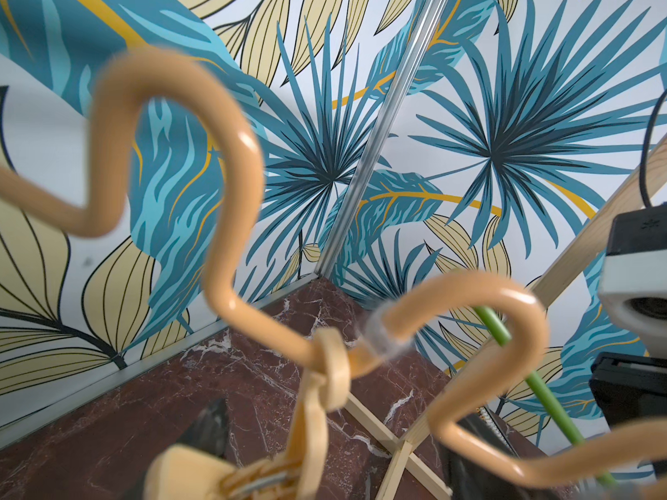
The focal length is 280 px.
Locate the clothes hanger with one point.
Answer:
(241,173)

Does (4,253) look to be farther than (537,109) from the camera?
No

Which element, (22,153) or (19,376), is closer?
(22,153)

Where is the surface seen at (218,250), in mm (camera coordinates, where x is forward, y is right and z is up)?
(60, -25, 0)

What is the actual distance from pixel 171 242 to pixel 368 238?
515 millimetres

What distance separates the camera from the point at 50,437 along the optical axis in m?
0.32

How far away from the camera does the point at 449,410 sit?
8.5 centimetres

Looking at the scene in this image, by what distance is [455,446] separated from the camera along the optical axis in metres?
0.08

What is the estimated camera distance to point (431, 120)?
0.65 m

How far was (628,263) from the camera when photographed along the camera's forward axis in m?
0.12

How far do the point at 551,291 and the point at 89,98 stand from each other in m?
0.49

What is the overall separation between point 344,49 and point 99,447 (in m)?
0.63

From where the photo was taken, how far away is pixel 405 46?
24.29 inches

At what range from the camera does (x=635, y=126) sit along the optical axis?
1.565 feet

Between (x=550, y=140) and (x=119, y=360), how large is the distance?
82.9cm

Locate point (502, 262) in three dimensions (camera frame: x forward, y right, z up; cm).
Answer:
(62.7, 38.0, -2.6)

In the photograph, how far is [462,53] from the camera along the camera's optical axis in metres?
0.59

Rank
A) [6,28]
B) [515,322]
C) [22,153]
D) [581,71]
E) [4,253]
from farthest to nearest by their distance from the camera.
[581,71], [4,253], [22,153], [6,28], [515,322]
